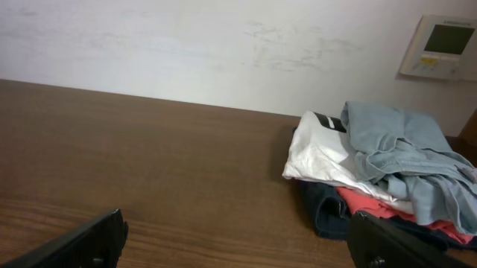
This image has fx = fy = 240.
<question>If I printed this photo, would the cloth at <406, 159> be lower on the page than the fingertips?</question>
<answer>No.</answer>
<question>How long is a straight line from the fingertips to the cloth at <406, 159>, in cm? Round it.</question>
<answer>28 cm.</answer>
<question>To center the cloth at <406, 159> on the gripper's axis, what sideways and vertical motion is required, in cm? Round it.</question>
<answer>20 cm right, 8 cm down.</answer>
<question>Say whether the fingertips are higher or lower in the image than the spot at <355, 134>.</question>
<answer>Lower.</answer>
